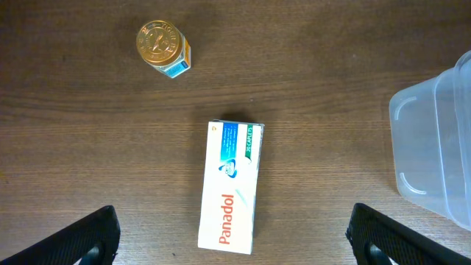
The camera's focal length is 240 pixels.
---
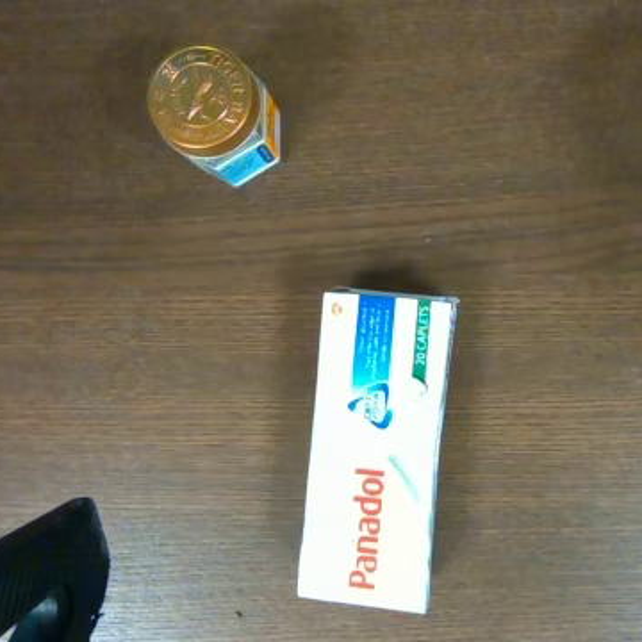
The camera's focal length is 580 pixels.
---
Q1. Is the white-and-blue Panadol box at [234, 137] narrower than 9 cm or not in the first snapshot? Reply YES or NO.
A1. YES

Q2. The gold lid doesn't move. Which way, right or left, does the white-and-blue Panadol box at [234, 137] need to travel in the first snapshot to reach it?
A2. Left

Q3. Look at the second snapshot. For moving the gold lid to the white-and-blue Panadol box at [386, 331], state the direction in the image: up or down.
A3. Down

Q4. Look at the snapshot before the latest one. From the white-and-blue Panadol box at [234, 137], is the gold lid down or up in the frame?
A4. Up

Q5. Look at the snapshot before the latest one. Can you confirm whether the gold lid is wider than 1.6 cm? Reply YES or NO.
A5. YES

